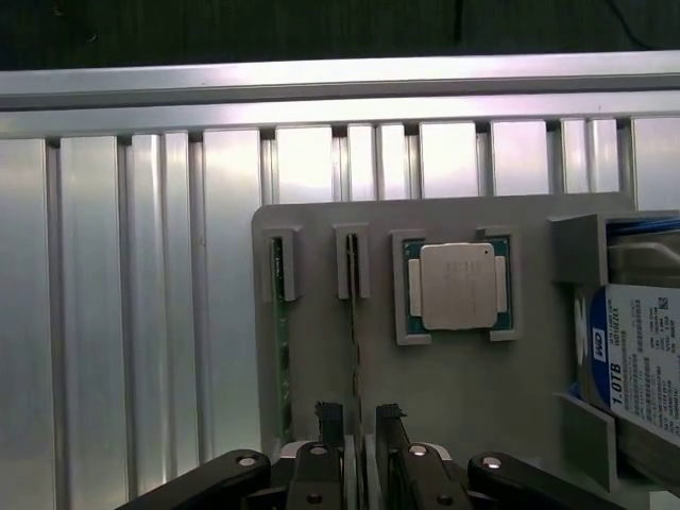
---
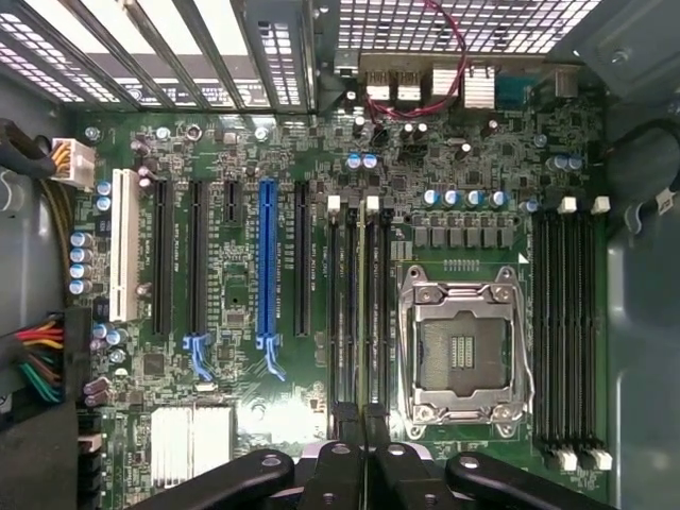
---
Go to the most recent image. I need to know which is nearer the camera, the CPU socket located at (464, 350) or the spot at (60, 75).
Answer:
spot at (60, 75)
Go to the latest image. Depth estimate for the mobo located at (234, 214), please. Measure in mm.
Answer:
246
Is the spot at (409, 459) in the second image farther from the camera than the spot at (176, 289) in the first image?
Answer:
no
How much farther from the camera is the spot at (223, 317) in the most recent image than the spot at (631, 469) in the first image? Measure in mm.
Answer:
65
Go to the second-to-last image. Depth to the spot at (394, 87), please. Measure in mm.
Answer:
234
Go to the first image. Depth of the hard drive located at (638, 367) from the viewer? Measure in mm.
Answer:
172
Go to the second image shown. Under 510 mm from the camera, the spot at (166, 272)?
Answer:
yes
